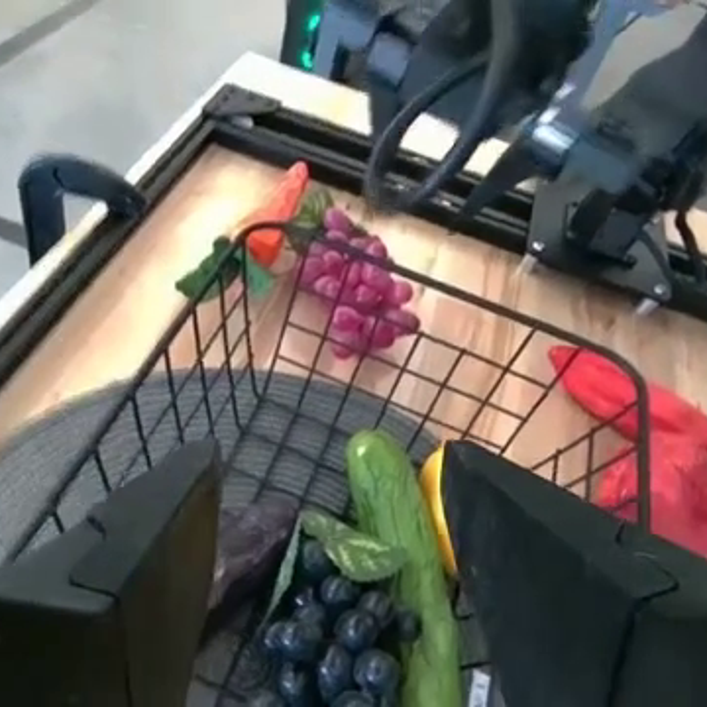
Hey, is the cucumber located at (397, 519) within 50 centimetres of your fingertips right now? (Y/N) Y.
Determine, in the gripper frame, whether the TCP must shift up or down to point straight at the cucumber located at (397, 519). Down.
